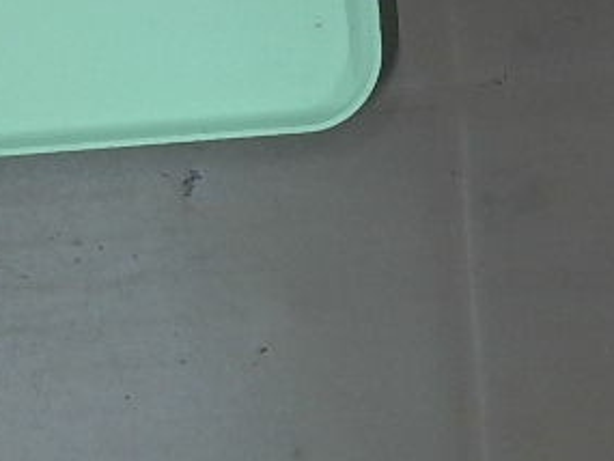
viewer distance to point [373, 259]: 17.6 in
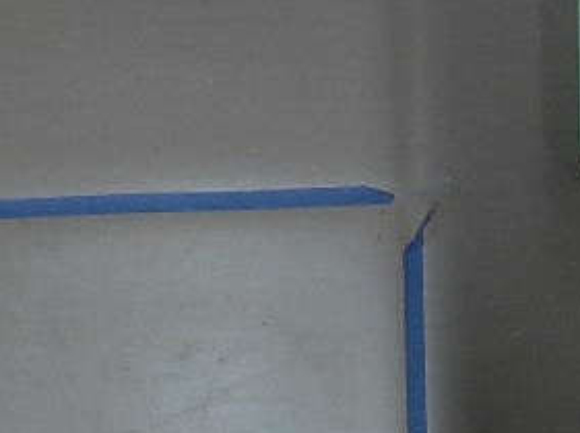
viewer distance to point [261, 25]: 19.9 in
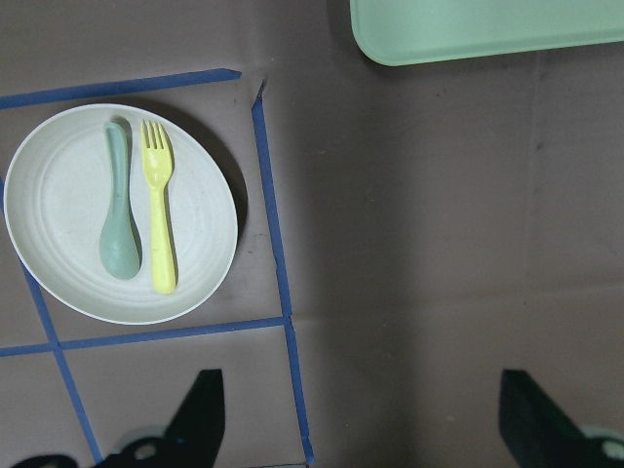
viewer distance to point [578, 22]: 14.7 in
